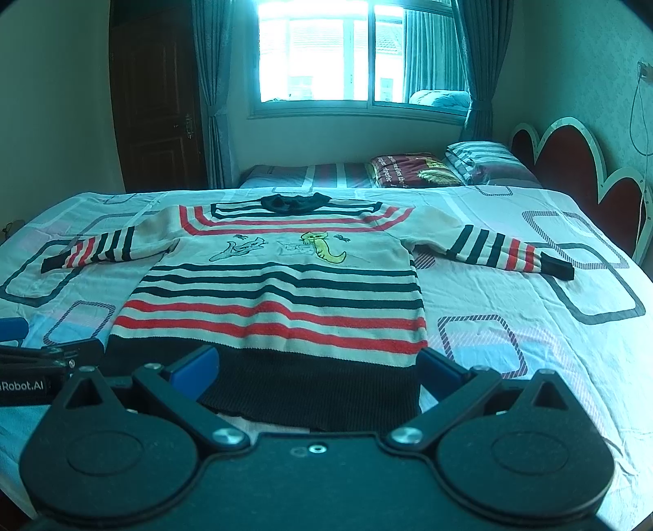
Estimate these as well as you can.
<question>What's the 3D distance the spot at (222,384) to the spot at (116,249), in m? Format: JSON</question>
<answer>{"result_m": 0.446}</answer>
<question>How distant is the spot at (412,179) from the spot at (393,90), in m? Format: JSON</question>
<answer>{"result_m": 1.800}</answer>
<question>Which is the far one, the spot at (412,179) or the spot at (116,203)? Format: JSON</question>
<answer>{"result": "spot at (412,179)"}</answer>
